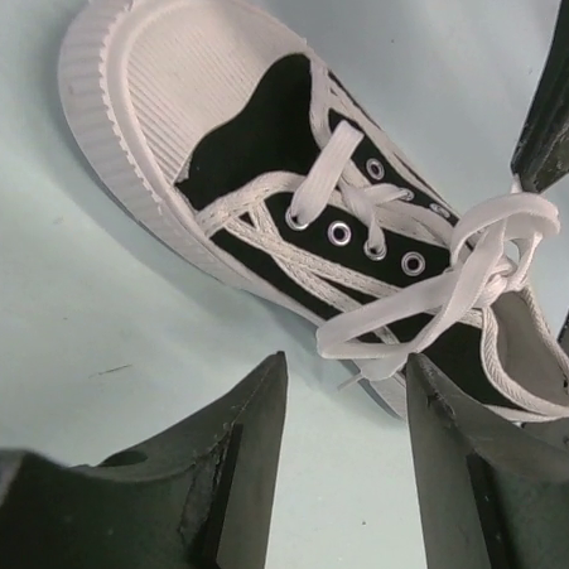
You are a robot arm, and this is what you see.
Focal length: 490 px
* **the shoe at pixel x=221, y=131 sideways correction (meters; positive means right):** -0.04
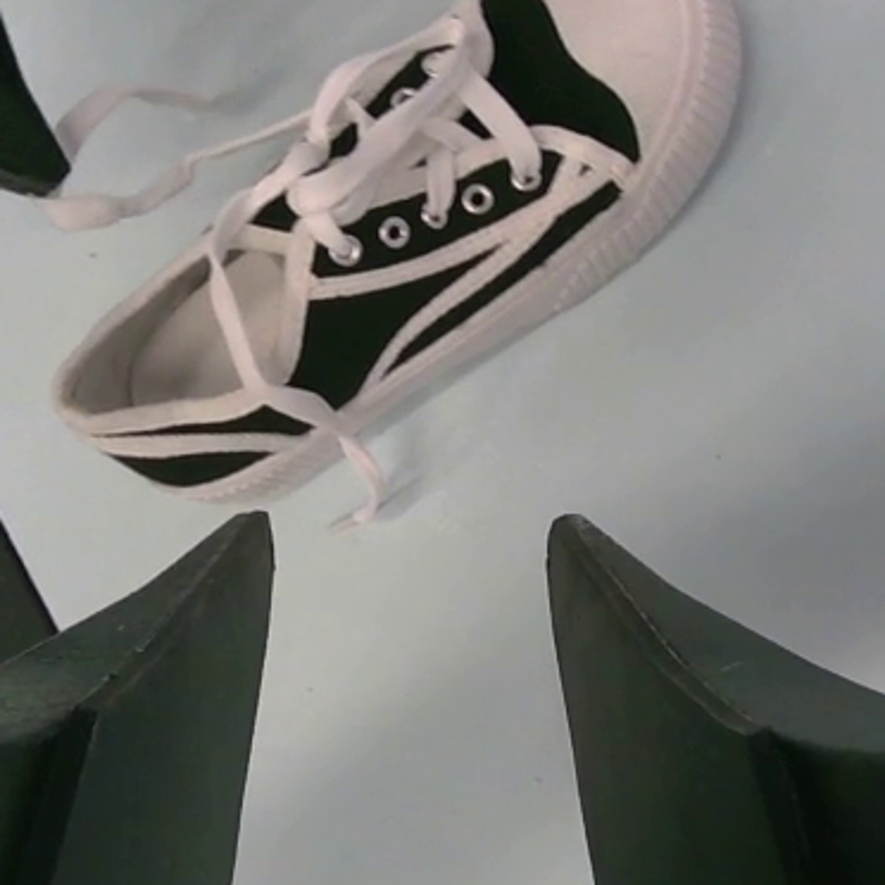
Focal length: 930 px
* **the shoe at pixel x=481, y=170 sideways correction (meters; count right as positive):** +0.02
